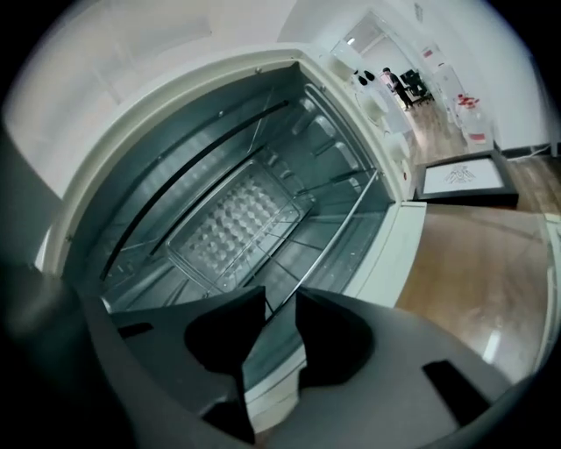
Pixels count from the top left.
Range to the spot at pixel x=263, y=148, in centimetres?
Roughly 26.4 centimetres.
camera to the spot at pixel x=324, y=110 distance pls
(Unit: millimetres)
121 millimetres.
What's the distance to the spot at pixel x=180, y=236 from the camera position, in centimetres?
25.6 centimetres, roughly.
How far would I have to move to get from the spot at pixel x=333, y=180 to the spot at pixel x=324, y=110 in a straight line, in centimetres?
Roughly 10.6 centimetres.
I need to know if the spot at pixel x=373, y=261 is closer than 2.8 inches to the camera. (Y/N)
N
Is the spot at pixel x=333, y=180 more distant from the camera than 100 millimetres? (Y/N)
Y
